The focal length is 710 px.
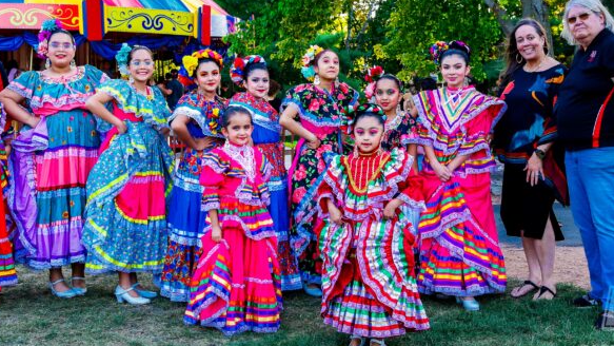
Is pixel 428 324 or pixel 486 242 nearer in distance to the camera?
pixel 428 324

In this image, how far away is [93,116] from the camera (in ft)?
17.4

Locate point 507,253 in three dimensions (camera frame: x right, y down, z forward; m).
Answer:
(1.98, 0.80, 7.10)

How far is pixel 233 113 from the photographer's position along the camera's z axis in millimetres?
4610

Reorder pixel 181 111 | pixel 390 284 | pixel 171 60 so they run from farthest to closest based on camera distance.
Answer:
pixel 171 60 → pixel 181 111 → pixel 390 284

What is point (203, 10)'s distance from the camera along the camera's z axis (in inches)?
475

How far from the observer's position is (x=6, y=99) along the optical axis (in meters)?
5.17

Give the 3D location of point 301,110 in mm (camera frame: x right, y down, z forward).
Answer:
(-40, -475, 5355)

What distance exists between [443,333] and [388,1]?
1315 centimetres

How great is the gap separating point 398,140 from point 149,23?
7410 millimetres

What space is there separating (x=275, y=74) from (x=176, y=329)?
16124 mm

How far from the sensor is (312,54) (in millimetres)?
5660

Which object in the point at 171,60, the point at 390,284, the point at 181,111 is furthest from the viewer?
the point at 171,60

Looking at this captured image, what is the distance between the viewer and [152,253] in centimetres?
526

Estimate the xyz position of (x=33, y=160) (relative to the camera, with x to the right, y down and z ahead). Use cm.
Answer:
(-207, -9, 529)

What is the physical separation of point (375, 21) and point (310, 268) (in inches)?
565

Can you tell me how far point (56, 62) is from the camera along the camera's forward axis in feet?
17.1

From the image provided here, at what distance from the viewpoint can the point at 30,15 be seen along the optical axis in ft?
37.3

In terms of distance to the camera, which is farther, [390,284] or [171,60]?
[171,60]

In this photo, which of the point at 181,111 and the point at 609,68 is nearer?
the point at 609,68

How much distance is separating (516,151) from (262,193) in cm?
191

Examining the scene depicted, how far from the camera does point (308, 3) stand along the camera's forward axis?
37.3 feet

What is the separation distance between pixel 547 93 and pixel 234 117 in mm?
2229
